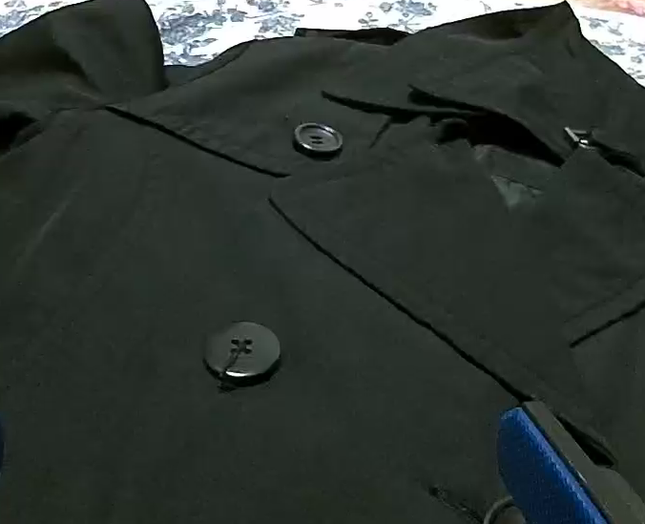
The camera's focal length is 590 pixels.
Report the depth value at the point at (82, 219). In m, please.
0.237 metres
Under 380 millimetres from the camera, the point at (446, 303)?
yes
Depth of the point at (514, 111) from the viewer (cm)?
31.7 centimetres
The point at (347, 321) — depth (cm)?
21.1 centimetres
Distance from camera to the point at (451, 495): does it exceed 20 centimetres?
no
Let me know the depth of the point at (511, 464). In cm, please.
11.4 centimetres
